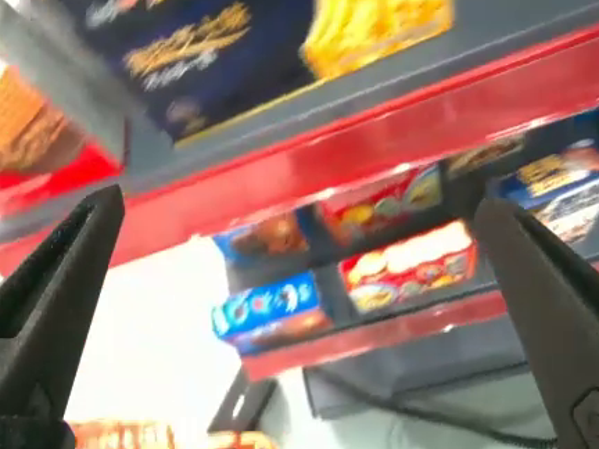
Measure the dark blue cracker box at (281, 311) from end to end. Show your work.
Physical size ≈ 12.7 cm
Endpoints: (215, 331), (319, 300)
Size in the image = √((319 - 215)² + (331 - 300)²) = 109 px
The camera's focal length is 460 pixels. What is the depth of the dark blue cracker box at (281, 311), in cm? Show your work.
Distance = focal length × physical size / size in the image = 460 × 12.7 / 109 = 53.6 cm
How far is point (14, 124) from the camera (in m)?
0.22
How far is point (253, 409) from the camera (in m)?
0.96
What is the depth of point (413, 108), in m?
0.22
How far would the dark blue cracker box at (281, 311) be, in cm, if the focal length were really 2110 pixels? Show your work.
Distance = focal length × physical size / size in the image = 2110 × 12.7 / 109 = 245.8 cm
